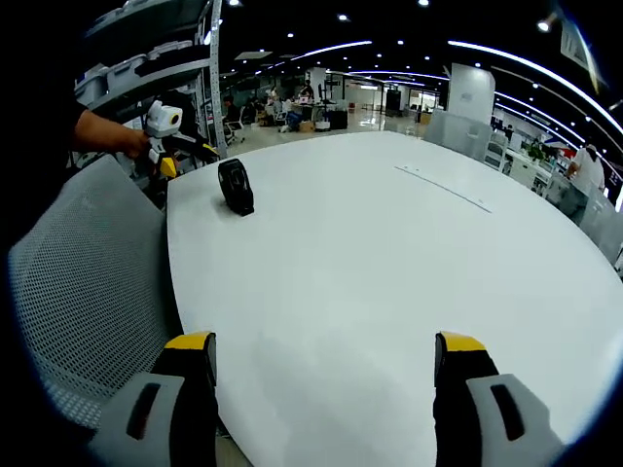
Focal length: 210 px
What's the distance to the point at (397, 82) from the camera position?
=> 4978 mm
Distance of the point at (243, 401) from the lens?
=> 127 mm
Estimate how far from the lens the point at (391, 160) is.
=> 604 mm
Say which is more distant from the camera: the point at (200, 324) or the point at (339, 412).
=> the point at (200, 324)
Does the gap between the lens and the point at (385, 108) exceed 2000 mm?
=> yes
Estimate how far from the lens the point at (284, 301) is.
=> 213 mm
